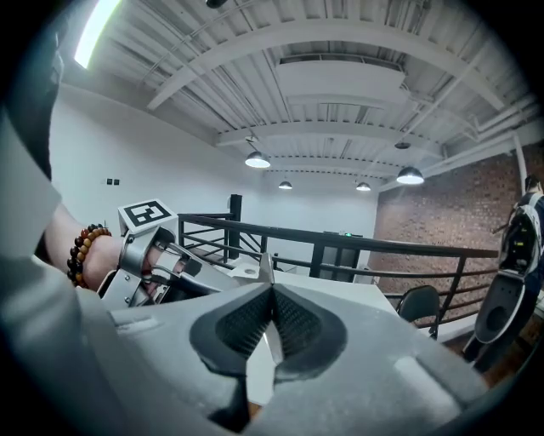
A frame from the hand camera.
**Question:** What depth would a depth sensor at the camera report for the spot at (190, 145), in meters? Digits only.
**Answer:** 2.46

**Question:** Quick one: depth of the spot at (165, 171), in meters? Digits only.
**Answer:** 2.09

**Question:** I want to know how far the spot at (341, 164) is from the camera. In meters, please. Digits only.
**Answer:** 3.84

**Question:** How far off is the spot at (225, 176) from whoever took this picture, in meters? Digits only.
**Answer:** 3.86

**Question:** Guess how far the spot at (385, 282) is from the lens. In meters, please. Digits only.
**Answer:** 3.41

